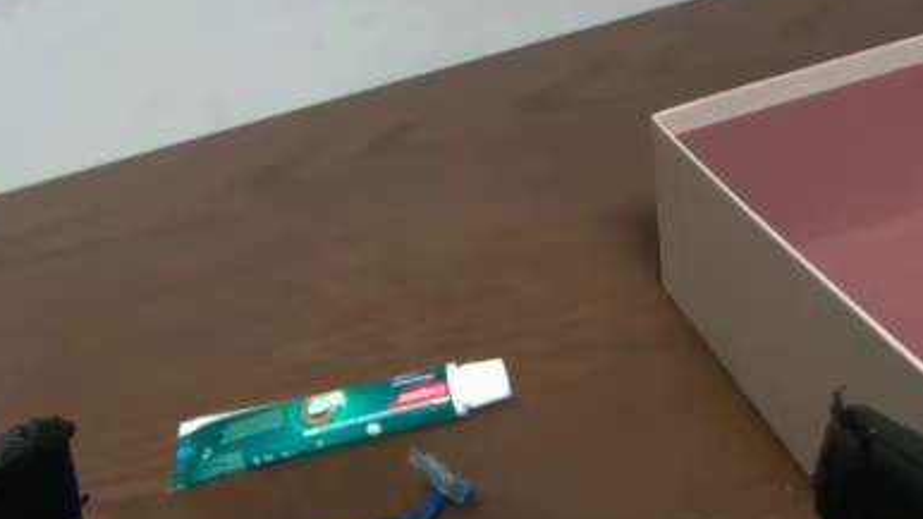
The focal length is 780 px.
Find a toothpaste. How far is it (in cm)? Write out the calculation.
Position in the image: (247, 438)
Edge pixels: (177, 456), (506, 371)
Apparent span = √((506 - 177)² + (456 - 371)²) = 340 px
Actual span ≈ 14.3 cm
Distance from the camera = focal length × actual span / apparent span = 780 × 14.3 / 340 = 32.8 cm
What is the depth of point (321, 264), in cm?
43.4
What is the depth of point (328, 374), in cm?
35.9
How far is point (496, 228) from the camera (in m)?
0.429
